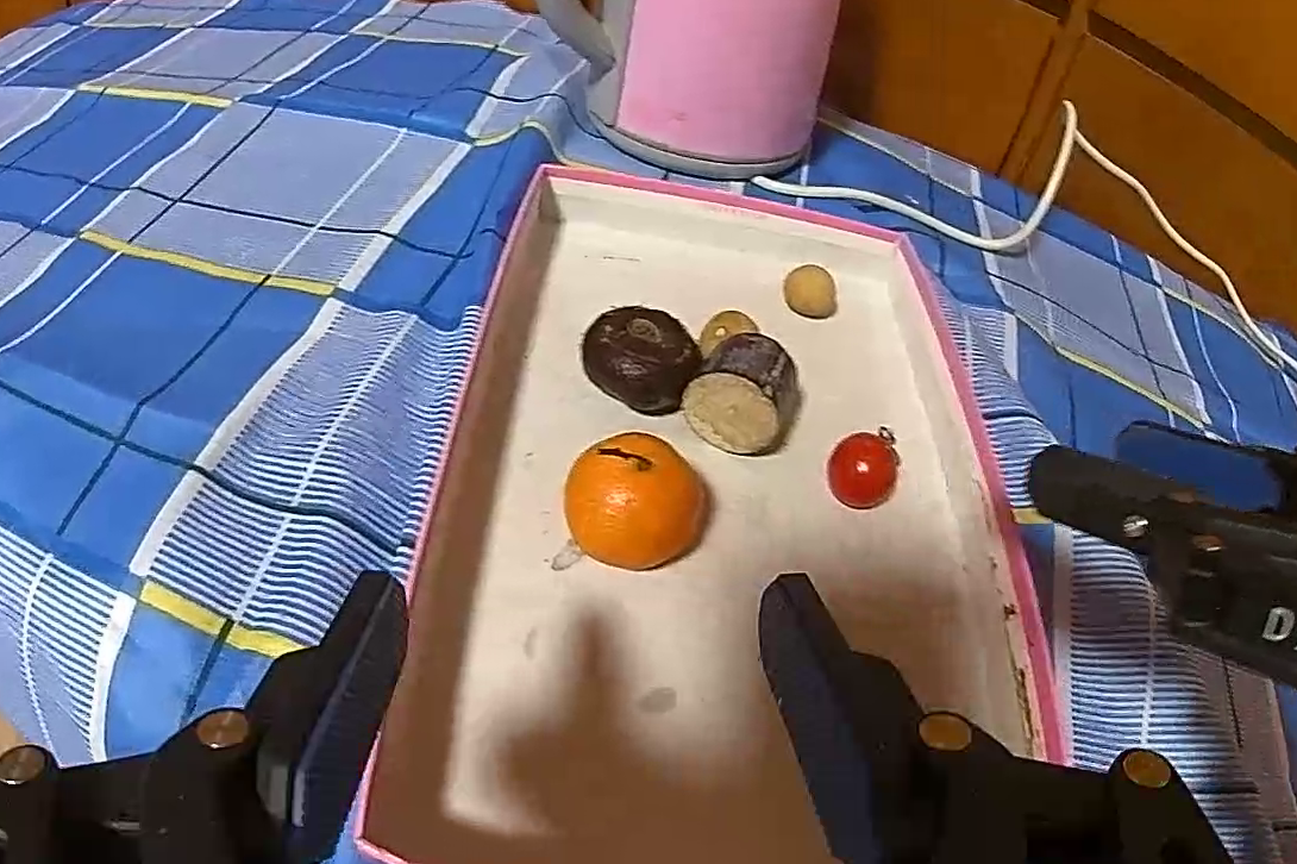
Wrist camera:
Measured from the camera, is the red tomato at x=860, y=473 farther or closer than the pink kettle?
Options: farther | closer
closer
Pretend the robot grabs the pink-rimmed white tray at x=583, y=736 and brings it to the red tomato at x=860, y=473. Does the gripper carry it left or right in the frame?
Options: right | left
right
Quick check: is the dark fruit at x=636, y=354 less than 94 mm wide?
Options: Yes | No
Yes
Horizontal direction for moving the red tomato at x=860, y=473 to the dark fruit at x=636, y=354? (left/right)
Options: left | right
left
